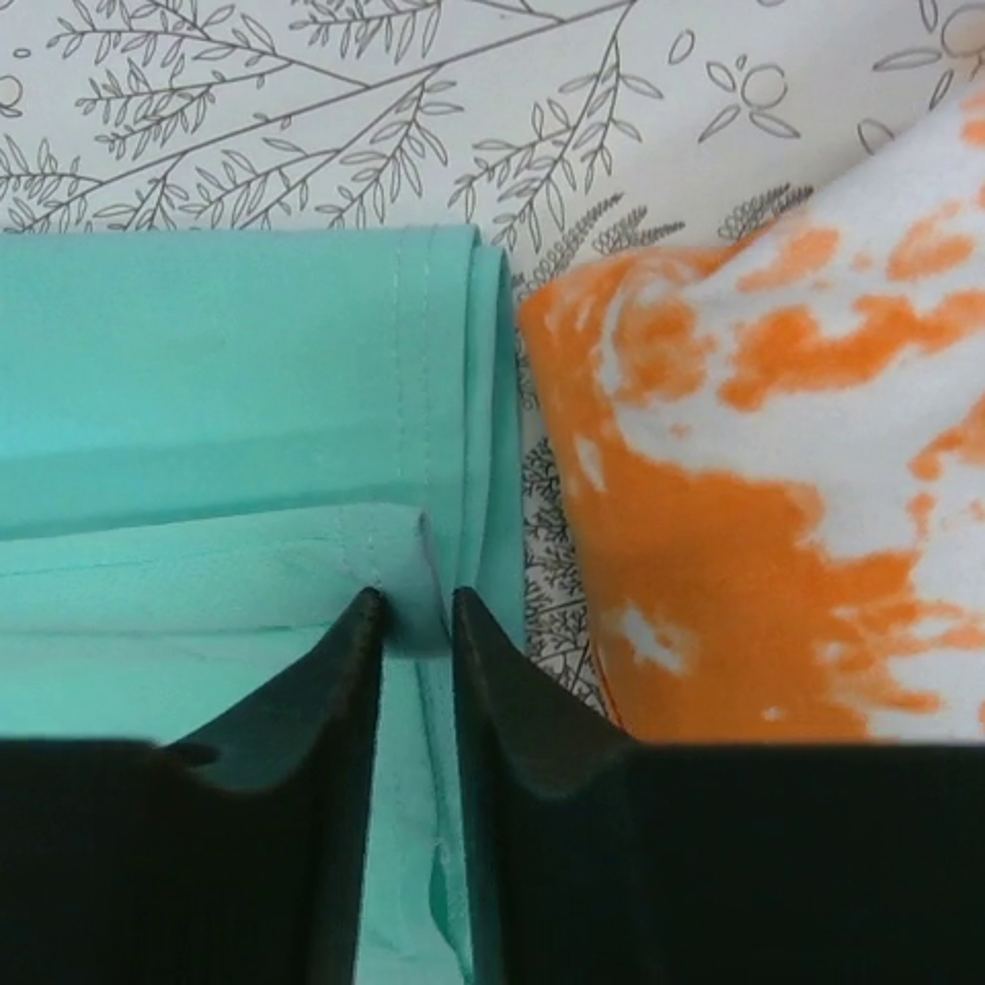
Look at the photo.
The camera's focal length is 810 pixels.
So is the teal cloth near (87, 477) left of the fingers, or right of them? left
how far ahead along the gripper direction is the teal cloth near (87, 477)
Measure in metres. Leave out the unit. 0.037
